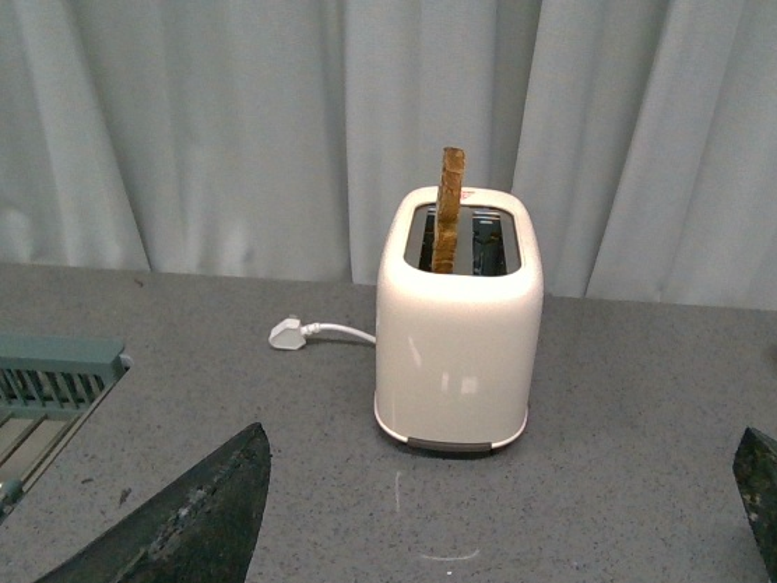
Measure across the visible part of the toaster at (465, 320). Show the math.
True span ≈ 12.3 cm
Edge pixels: (377, 315), (538, 325)
Span in the image = √((538 − 377)² + (325 − 315)²) = 161 px
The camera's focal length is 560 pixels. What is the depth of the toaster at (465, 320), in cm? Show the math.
Depth = focal length × true span ÷ span in the image = 560 × 12.3 ÷ 161 = 42.8 cm
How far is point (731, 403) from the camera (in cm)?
56.3
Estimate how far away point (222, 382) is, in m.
0.55
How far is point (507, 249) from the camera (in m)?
0.46
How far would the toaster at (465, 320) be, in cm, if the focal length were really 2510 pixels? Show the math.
Depth = focal length × true span ÷ span in the image = 2510 × 12.3 ÷ 161 = 191.8 cm
